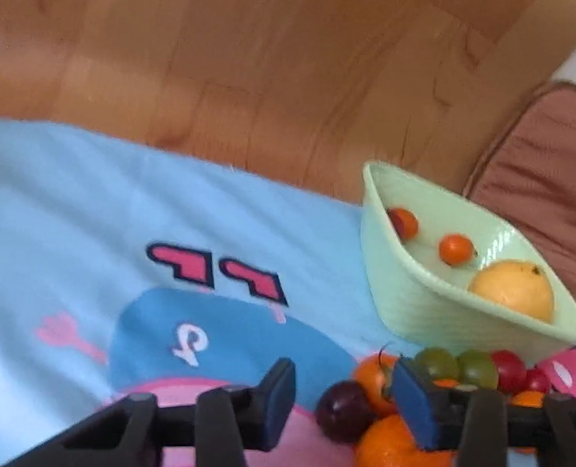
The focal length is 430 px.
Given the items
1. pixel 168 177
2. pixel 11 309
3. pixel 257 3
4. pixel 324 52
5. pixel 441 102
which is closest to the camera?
pixel 11 309

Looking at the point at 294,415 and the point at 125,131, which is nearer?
the point at 294,415

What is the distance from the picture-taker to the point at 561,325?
0.889 feet

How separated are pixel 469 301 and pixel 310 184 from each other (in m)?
0.231

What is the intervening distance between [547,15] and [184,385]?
1.440 feet

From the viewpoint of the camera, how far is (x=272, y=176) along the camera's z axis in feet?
1.299

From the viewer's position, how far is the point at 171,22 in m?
0.320

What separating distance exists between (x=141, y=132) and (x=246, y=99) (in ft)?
0.323

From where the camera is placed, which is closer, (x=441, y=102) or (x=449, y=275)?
(x=449, y=275)

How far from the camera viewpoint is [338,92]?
38.7cm

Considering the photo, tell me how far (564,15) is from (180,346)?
44.5 centimetres

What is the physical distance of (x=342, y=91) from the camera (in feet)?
1.267

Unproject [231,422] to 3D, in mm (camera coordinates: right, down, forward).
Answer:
(-13, 40, 84)

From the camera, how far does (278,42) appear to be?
34.6cm

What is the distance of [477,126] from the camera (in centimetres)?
42.9

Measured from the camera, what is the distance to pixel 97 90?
0.332m

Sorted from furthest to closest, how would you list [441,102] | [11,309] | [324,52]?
[441,102], [324,52], [11,309]

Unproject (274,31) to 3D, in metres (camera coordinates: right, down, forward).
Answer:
(-0.016, -0.173, 0.338)

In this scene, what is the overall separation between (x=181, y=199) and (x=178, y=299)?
95 mm

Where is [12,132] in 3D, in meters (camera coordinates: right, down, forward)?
(-0.206, -0.078, 0.263)

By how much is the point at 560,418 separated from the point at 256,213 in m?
0.253

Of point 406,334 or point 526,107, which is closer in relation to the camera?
point 406,334

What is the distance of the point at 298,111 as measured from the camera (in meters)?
0.394
